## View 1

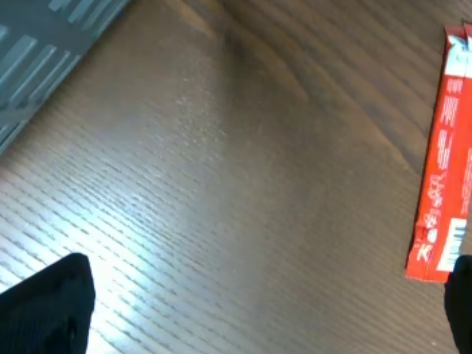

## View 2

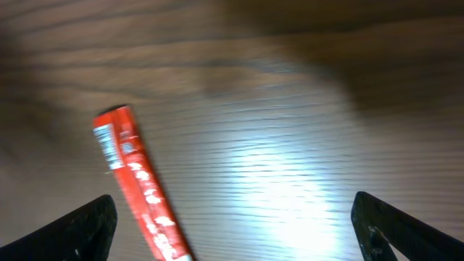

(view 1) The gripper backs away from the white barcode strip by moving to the left.
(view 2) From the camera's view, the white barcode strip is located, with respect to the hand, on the left.
